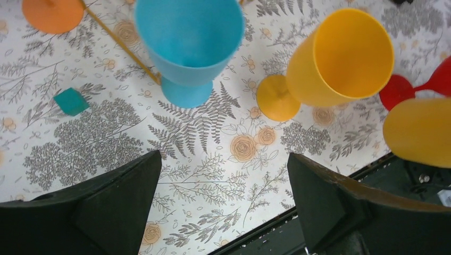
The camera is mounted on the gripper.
(1) What's the small teal cube's width, in centimetres? No need to be exact. Number only.
Solution: 3
(2) What depth would a depth sensor at the camera report for the small teal cube, in centimetres? No need to be exact. Number only.
Solution: 28
